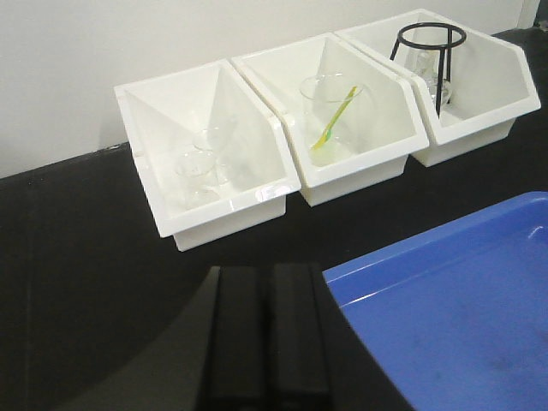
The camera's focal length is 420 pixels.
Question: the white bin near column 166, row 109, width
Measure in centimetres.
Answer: 15.4

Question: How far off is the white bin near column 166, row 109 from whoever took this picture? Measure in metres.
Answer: 0.588

